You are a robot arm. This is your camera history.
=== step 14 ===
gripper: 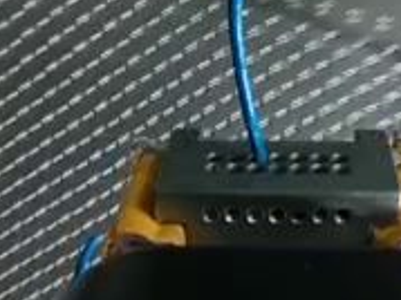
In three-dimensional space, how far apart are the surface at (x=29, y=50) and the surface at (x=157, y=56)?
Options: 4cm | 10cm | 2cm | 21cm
10cm
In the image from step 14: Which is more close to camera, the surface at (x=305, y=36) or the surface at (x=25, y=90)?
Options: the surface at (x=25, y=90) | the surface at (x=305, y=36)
the surface at (x=305, y=36)
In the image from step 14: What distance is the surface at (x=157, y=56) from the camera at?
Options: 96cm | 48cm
48cm
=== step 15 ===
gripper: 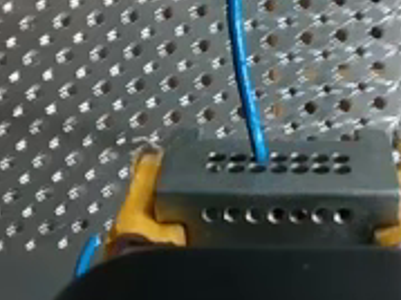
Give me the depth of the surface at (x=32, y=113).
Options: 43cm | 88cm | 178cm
43cm
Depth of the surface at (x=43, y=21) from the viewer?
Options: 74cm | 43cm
43cm
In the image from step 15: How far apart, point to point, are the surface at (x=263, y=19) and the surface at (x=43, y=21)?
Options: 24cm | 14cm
14cm
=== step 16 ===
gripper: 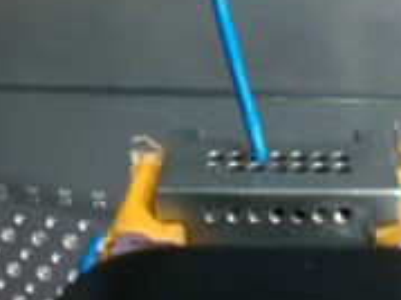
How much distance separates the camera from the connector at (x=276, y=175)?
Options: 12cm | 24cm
12cm
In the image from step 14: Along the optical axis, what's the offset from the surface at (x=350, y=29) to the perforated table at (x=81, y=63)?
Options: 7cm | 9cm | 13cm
7cm
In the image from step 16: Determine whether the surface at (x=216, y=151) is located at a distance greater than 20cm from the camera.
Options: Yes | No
No
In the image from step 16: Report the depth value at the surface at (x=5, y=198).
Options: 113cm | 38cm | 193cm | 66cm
38cm
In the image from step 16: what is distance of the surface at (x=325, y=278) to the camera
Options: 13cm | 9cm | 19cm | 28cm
9cm
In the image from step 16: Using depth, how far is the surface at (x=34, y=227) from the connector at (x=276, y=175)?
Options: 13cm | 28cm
28cm
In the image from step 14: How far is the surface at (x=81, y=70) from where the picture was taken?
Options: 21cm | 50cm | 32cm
50cm
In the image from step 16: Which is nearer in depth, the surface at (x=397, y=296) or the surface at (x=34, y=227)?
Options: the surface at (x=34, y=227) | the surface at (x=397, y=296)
the surface at (x=397, y=296)
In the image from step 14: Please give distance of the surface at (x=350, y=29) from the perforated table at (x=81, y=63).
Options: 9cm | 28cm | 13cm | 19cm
19cm
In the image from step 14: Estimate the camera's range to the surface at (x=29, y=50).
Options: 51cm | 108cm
51cm
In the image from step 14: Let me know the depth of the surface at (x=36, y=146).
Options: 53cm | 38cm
53cm
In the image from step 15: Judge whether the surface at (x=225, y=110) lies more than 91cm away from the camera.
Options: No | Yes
No
